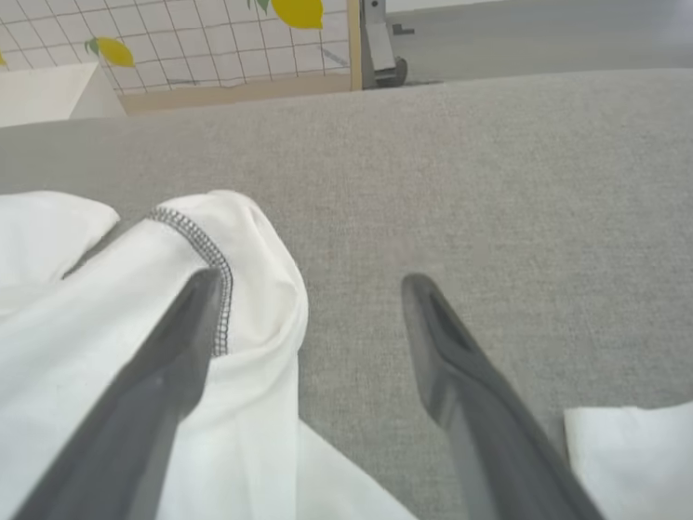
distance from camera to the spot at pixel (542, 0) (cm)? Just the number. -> 85
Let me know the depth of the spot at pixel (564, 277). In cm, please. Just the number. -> 22
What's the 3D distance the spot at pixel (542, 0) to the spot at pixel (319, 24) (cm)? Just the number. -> 44
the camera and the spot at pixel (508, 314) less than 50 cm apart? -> yes
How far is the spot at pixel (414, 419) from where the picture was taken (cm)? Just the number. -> 18
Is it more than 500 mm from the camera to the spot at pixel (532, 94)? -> no
